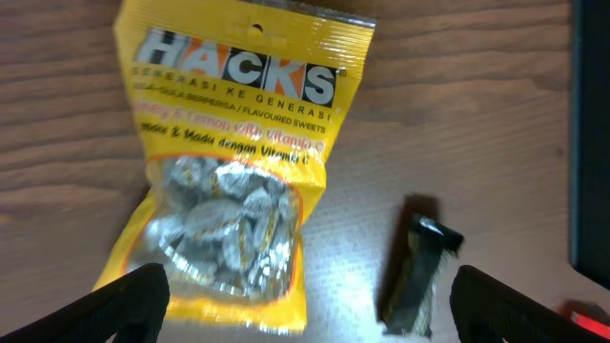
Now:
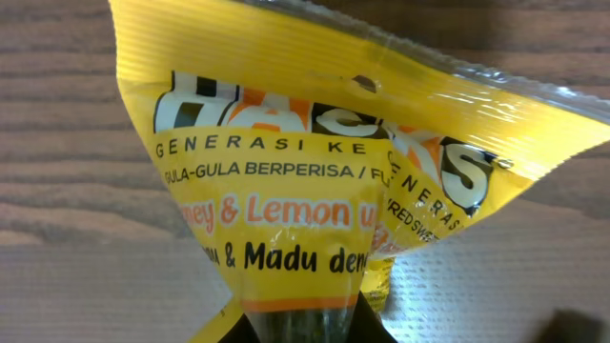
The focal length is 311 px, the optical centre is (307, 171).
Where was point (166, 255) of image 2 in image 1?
[118, 211]
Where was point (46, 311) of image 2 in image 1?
[21, 282]
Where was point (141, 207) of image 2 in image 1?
[93, 175]
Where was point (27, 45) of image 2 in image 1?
out of view
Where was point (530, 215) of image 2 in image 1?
[369, 131]
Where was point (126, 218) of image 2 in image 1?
[81, 186]
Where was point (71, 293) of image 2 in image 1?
[42, 261]
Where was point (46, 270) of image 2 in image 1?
[17, 244]
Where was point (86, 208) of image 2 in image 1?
[47, 184]
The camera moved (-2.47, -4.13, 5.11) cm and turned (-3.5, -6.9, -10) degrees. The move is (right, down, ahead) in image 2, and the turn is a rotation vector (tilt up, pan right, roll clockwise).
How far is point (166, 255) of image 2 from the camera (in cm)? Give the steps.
Same point in image 1: (118, 211)
Lens distortion: small
Corrected for the turn = (118, 211) rotated by (3.5, 6.9, 10) degrees = (164, 162)
Shift in y = 162 - 255 = -93 px
Pixels from centre = 162 - 171 = -9 px
Depth = (focal length × move down - pixels from centre × move ahead) / shift = (311 × (-4.13) - (-9) × 5.11) / (-93) = (-1284.43 - (-45.99)) / (-93) = -1238.44 / (-93) = 13.3 cm
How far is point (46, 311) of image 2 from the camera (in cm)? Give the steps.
Same point in image 1: (21, 282)
Lens distortion: small
Corrected for the turn = (21, 282) rotated by (3.5, 6.9, 10) degrees = (75, 209)
Shift in y = 209 - 311 = -102 px
Pixels from centre = 209 - 171 = 38 px
Depth = (focal length × move down - pixels from centre × move ahead) / shift = (311 × (-4.13) - 38 × 5.11) / (-102) = (-1284.43 - 194.18) / (-102) = -1478.61 / (-102) = 14.5 cm
